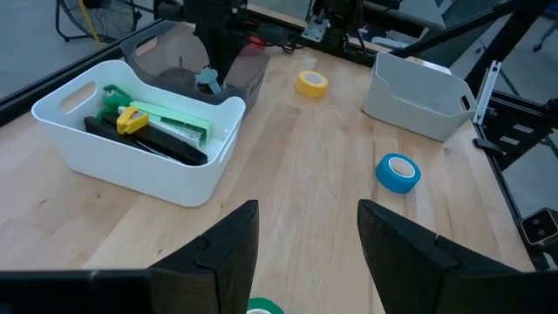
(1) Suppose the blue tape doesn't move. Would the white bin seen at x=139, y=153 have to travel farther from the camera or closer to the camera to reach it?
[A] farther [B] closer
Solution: A
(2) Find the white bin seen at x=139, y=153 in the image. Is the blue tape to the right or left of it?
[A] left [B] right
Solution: B
